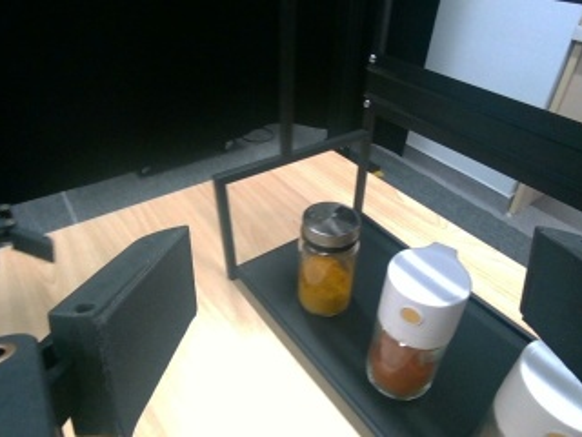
The nearer to the camera, of point column 220, row 195 and point column 82, row 226, is point column 220, row 195.
Measured from the camera, the farther of point column 508, row 28 and point column 370, row 295 is point column 508, row 28.
The vector from point column 220, row 195 to point column 370, row 295 has a length of 18.9cm.
Along the camera's viewing axis, point column 206, row 346 is 38.2cm out.
The range from the camera to point column 200, row 175 is 168.9cm.
Point column 522, row 204 appears at a camera distance of 164.5cm.
